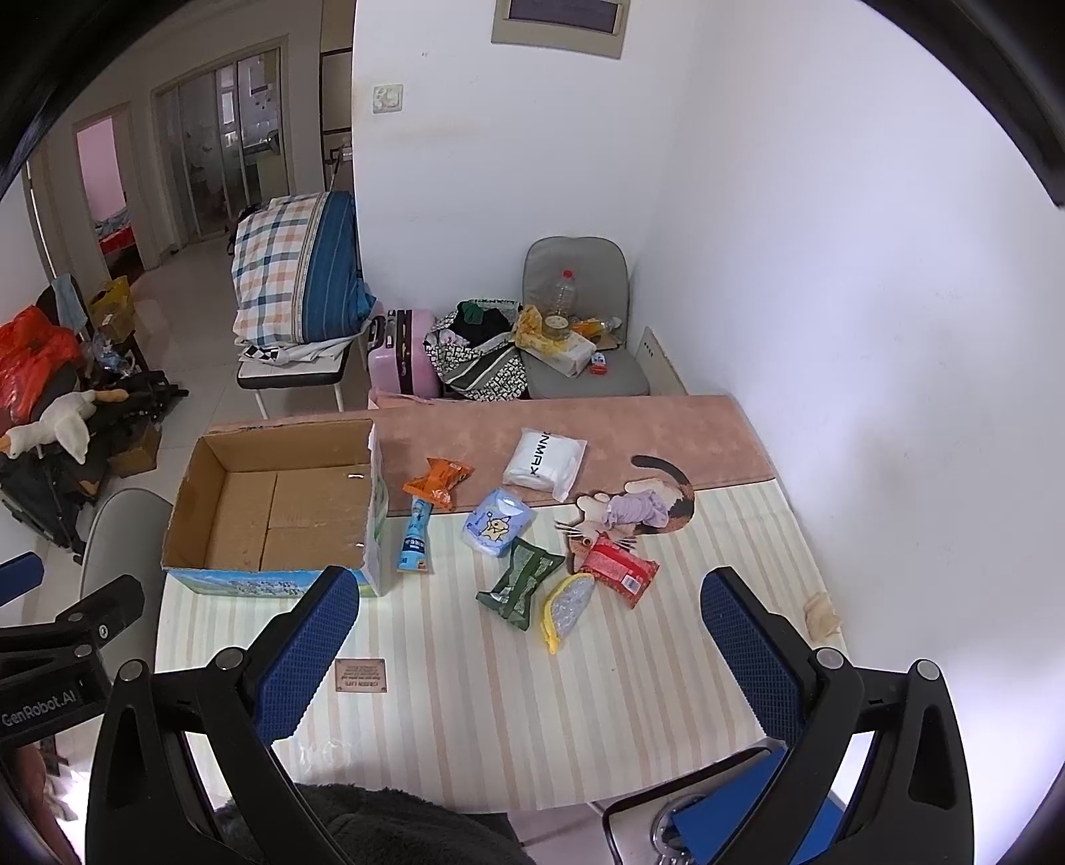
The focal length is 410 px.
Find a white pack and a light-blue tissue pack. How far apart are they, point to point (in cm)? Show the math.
White pack: at (544, 462), depth ≈ 66.7 cm
Light-blue tissue pack: at (498, 523), depth ≈ 61.0 cm
Offset across the image ≈ 11.5 cm
Depth offset = 66.7 - 61.0 = 5.7 cm
Distance = sqrt(offset across the image^2 + depth offset^2) = sqrt(11.5^2 + 5.7^2) = 12.8 cm
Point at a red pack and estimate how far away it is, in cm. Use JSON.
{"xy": [618, 569], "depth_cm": 58.0}
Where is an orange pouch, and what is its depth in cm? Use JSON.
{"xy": [434, 482], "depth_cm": 64.1}
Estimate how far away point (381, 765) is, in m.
0.377
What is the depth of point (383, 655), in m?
0.475
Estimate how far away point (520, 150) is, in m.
1.016
